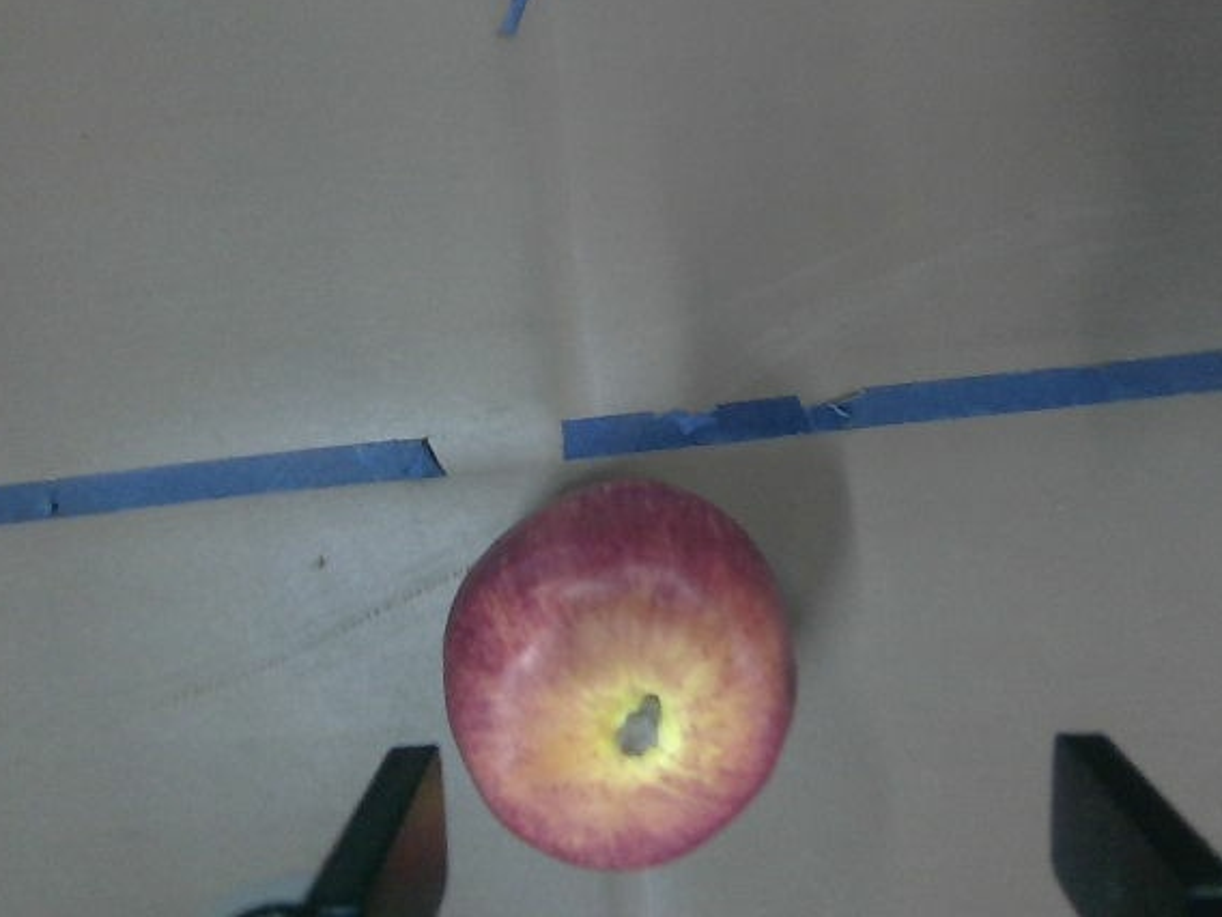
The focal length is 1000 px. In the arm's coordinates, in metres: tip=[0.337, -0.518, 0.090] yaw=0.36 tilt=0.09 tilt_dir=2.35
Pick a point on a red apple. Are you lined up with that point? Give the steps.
Red apple: at (622, 670)
Where the gripper would land: (735, 696)
Gap right in the picture ≈ -0.021 m
Gap up in the picture ≈ 0.006 m
Picture right, in the arm's axes = (cos(yaw), sin(yaw)) = (cos(0.36), sin(0.36)) = (0.936, 0.352)
Picture up, in the arm's axes = (-sin(yaw), cos(yaw)) = (-0.352, 0.936)
Move = gap right * picture right + gap up * picture up = -0.021 * (0.936, 0.352) + 0.006 * (-0.352, 0.936) = (-0.022, -0.002) m
Goal = tip + move = (0.337, -0.518) + (-0.022, -0.002) = (0.315, -0.520) m
Length of the move = sqrt((-0.022)^2 + (-0.002)^2) = 0.022 m
Lined up (within 0.02 m)? 0.022 >= 0.02, so no
